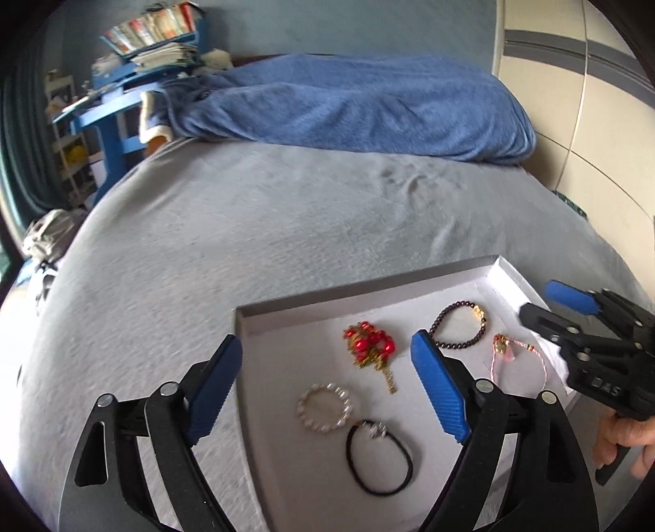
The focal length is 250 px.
Who's farther from the camera here, the point at <144, 175> or the point at <269, 220>?
The point at <144, 175>.
I need to know which is nearer the camera, the point at <497, 124> or the point at <463, 337>.
The point at <463, 337>.
Depth of the point at <450, 123> minus depth of the point at <449, 187>? Roughly is fine.
167 millimeters.
